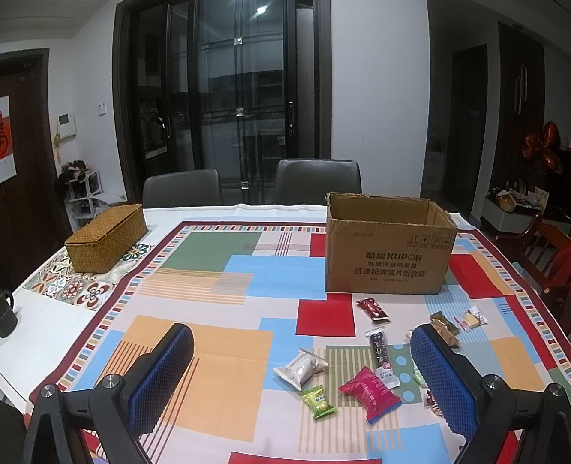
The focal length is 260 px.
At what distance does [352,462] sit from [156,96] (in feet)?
8.18

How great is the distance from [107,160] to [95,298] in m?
1.76

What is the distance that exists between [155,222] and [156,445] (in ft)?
2.48

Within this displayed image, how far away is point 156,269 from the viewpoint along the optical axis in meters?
0.58

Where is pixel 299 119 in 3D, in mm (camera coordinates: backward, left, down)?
(-1543, -76, -707)

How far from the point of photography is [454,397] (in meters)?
0.06

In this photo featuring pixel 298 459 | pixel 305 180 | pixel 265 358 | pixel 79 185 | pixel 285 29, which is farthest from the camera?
pixel 79 185

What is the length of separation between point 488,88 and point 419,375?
301.4 cm

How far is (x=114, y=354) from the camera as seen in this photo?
0.34m

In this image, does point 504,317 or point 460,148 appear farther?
point 460,148

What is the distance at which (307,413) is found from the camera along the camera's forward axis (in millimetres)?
271

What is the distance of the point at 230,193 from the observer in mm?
1862

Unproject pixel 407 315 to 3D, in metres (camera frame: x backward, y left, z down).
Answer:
(-0.410, -0.213, 0.145)

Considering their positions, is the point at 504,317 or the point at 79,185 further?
the point at 79,185

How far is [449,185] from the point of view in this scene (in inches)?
121.38

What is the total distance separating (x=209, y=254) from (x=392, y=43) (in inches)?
58.53

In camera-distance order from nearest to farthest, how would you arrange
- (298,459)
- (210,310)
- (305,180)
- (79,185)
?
1. (298,459)
2. (210,310)
3. (305,180)
4. (79,185)

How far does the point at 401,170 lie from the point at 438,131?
7.697 ft

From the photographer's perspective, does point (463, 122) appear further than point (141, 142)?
Yes

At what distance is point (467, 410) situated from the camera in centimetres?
5.0

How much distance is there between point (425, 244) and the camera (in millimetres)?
402

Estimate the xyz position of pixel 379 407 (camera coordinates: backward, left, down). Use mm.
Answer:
(-249, -110, 208)

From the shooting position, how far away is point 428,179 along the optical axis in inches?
129.29
